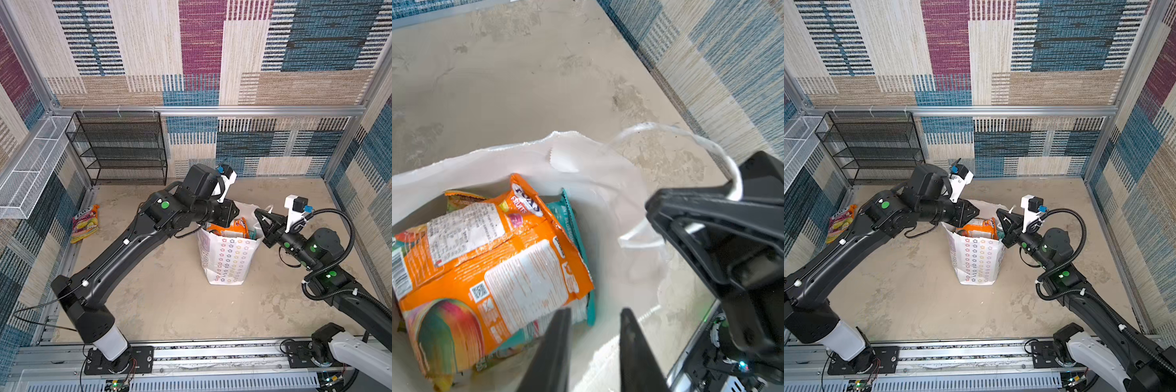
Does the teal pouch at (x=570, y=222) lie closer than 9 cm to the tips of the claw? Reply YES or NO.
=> NO
